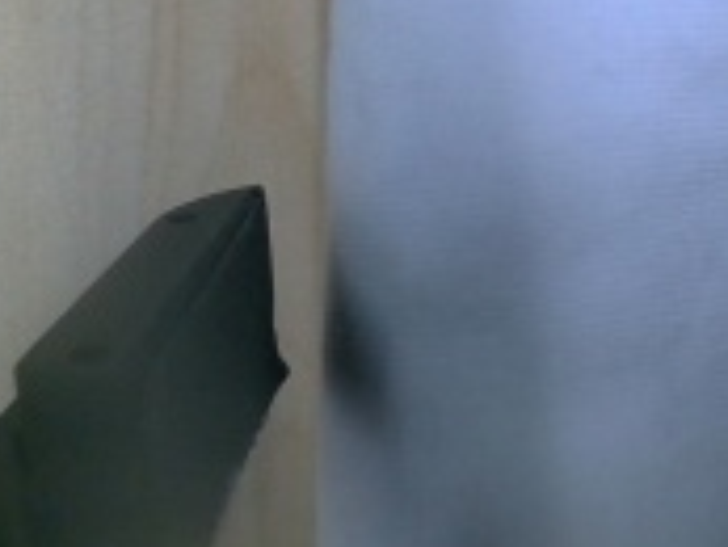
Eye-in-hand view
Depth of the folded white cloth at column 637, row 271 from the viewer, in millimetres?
Maybe 114 millimetres.

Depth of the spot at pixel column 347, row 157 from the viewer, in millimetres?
Maybe 111 millimetres.

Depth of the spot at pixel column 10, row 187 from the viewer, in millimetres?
Maybe 130 millimetres.

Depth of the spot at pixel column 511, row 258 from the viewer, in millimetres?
Maybe 98 millimetres.

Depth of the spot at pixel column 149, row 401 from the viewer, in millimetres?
Maybe 71 millimetres.

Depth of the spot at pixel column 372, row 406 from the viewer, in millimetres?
Maybe 107 millimetres.

